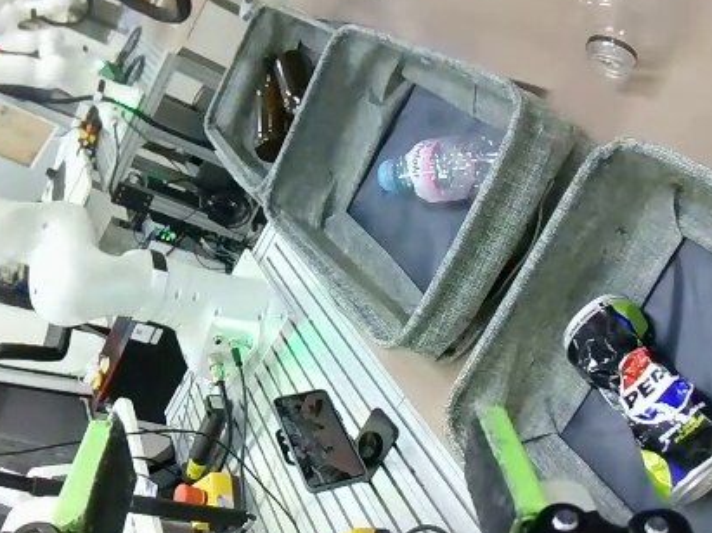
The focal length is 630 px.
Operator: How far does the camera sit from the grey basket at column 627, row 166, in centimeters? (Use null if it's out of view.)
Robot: about 36.6 centimeters
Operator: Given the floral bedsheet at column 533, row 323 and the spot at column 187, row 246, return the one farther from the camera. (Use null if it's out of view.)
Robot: null
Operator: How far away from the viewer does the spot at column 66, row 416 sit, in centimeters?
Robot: about 363.8 centimeters
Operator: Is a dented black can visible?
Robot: yes
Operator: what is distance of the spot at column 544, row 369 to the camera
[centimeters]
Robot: about 42.9 centimeters
